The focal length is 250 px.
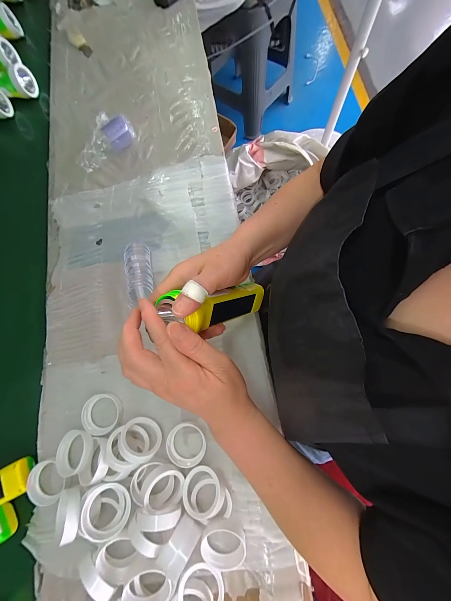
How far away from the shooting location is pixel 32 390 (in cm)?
40.8

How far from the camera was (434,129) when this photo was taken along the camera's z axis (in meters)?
0.16

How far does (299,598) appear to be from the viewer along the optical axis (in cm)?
29.0

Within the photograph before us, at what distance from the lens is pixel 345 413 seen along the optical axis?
18.5cm

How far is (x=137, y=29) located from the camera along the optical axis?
1.499 feet

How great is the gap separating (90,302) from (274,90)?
1295 mm

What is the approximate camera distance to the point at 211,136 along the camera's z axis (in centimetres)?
45.2

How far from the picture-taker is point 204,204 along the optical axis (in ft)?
1.39

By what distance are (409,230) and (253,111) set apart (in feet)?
4.45

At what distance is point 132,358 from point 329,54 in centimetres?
176.9

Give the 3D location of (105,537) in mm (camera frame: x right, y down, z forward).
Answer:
(-135, 267, 276)

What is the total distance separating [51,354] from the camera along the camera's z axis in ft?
1.19

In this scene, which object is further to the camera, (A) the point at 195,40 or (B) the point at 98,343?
(A) the point at 195,40

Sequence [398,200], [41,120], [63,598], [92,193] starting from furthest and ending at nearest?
[41,120] → [92,193] → [63,598] → [398,200]

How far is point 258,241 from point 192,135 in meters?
0.30

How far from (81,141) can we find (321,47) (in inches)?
57.32

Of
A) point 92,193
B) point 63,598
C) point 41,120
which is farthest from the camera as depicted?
point 41,120

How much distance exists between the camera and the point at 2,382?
39.2cm

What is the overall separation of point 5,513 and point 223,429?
319 mm

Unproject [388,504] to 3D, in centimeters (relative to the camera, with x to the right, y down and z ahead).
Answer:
(11.7, 14.6, 17.6)

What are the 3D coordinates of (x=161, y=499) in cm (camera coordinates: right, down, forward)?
(-8.2, 25.4, 31.4)

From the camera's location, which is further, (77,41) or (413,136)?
(77,41)
